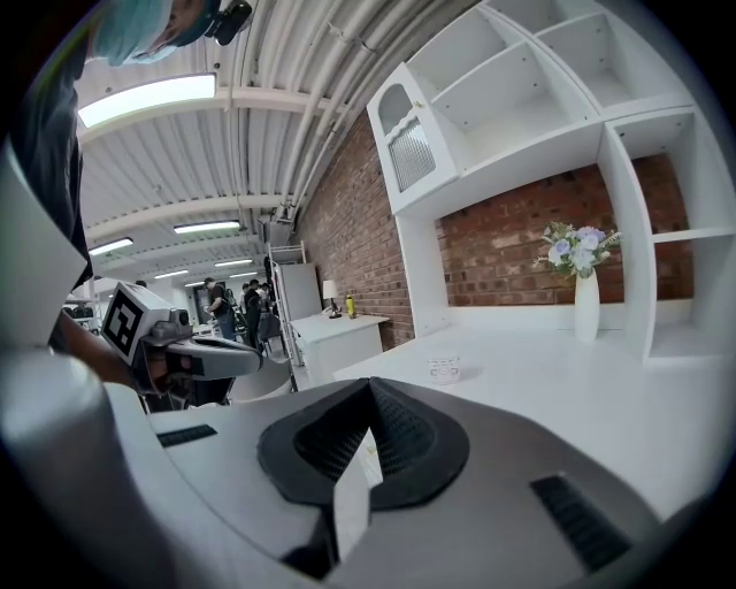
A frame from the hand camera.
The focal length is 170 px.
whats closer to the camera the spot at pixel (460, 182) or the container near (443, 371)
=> the container near (443, 371)
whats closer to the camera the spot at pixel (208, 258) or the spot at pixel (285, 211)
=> the spot at pixel (285, 211)
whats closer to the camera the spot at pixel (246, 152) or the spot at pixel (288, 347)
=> the spot at pixel (246, 152)
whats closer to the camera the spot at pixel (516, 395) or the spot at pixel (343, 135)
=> the spot at pixel (516, 395)
